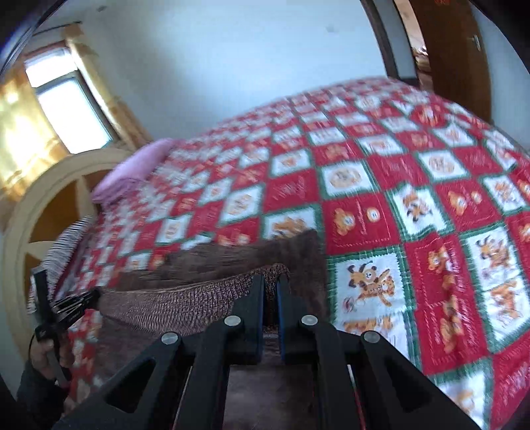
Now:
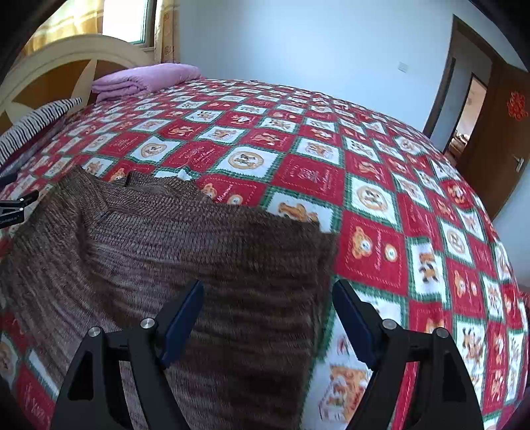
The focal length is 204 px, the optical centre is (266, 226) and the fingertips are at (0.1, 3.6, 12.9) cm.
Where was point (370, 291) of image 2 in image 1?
[363, 255]
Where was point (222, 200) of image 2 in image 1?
[234, 243]
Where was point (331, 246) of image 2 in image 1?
[312, 239]
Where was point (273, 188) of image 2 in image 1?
[265, 216]
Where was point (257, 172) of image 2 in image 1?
[251, 209]
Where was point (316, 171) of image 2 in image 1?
[292, 183]
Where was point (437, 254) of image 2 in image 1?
[422, 189]
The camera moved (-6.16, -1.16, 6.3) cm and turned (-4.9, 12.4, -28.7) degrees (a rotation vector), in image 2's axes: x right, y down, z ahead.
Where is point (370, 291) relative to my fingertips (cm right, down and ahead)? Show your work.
Match in image 1: (363, 255)
Lens distortion: too large to triangulate
Depth by eye ≈ 17.1 cm
Right of the camera ≈ 10.0 cm
Down from the camera ≈ 6.2 cm
From the fingertips = (right, down, depth) − fingertips = (10.0, 6.2, 17.1) − (0.1, 3.6, 12.9) = (9.9, 2.6, 4.2) cm
Would the fingertips close on that exact spot? no
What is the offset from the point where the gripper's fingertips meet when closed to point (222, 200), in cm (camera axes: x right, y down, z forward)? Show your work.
Match in image 1: (234, 243)
Lens distortion: small
Corrected for the turn = (234, 243) rotated by (4.9, -12.4, 28.7) degrees = (188, 197)
Parallax in x = 188 − 222 = -34 px
Pixels from centre = 188 − 266 = -78 px
Depth = (focal length × move right − pixels from centre × move ahead) / parallax = (204 × (-6.16) − (-78) × 6.3) / (-34) = (-1256.64 − (-491.4)) / (-34) = -765.24 / (-34) = 22.5 cm
Right of the camera ≈ -5.0 cm
Down from the camera ≈ -3.0 cm
From the fingertips = (right, down, depth) − fingertips = (-5.0, -3.0, 22.5) − (0.1, 3.6, 12.9) = (-5.1, -6.6, 9.6) cm
Would the fingertips close on that exact spot? no
